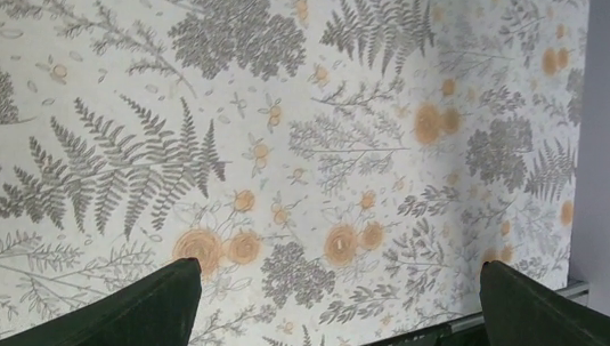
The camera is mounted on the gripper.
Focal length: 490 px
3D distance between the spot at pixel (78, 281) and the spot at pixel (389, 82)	33.5 cm
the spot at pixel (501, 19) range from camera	61.2 cm
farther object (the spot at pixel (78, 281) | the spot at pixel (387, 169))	the spot at pixel (387, 169)
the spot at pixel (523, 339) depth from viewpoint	10.6 cm
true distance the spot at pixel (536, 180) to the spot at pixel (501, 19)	23.4 cm
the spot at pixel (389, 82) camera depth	50.4 cm
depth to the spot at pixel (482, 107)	60.1 cm
